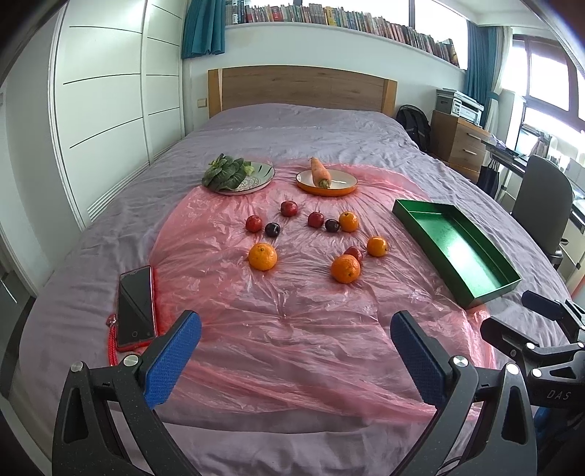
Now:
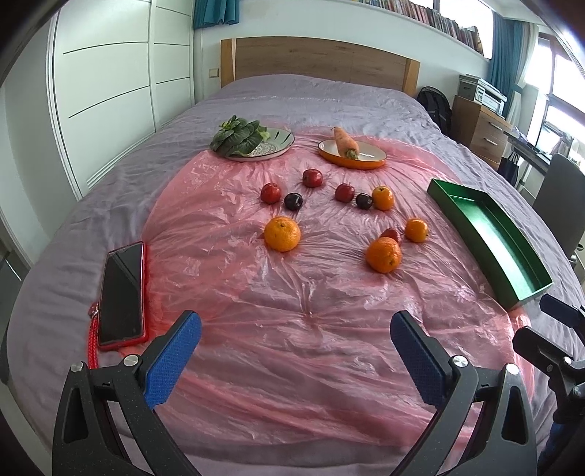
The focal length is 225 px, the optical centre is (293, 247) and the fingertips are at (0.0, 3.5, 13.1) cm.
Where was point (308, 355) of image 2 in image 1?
[282, 344]
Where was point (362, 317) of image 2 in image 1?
[325, 317]
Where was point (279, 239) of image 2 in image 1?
[259, 261]
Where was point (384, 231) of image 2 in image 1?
[346, 250]
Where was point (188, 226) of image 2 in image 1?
[188, 252]
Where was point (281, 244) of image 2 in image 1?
[261, 264]
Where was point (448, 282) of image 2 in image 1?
[403, 287]
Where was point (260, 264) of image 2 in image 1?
[245, 280]
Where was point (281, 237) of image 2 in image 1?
[261, 259]
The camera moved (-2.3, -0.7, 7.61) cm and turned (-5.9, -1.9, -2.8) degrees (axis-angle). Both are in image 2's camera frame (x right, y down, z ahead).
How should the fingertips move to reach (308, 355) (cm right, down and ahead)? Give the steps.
Match in image 1: (282, 344)
Lens distortion: small
With the camera's turn undone = (282, 344) rotated by (5.9, 1.9, 2.8) degrees = (286, 317)
Shift in y = 317 - 355 = -38 px
Pixels from centre = 317 - 247 = 70 px
Depth = (focal length * move down - pixels from centre * move ahead) / shift = (225 * (-0.7) - 70 * 7.61) / (-38) = (-157.5 - 532.7) / (-38) = -690.2 / (-38) = 18.2 cm
Right of the camera ~ 1.3 cm
Down from the camera ~ 9.5 cm
From the fingertips = (right, down, depth) - fingertips = (1.3, 9.5, 18.2) - (0.0, 3.5, 13.1) = (1.3, 6.0, 5.1) cm
Would closing now pinch that exact spot? no
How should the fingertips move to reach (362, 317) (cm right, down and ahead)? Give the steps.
Match in image 1: (325, 317)
Lens distortion: too large to triangulate
Depth by eye ~ 21.4 cm
Right of the camera ~ 7.1 cm
Down from the camera ~ 7.2 cm
From the fingertips = (right, down, depth) - fingertips = (7.1, 7.2, 21.4) - (0.0, 3.5, 13.1) = (7.1, 3.7, 8.3) cm
Would closing now pinch that exact spot? no
